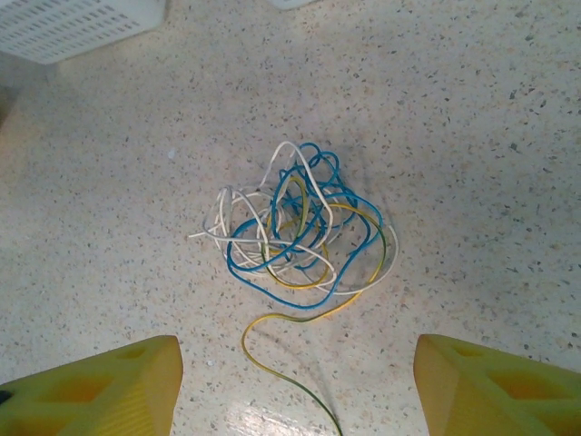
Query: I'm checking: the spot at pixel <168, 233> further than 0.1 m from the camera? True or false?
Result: True.
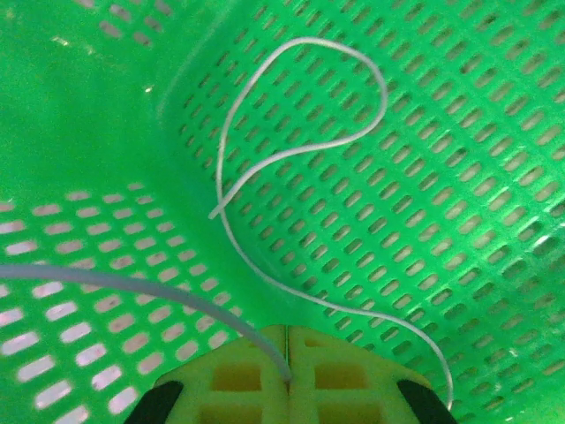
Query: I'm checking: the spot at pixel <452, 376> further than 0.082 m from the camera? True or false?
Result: True.
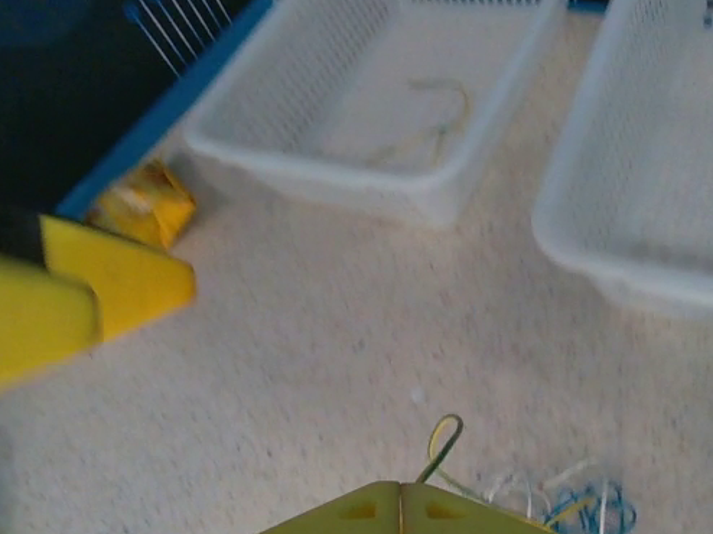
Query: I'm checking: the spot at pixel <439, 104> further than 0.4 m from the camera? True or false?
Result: True.
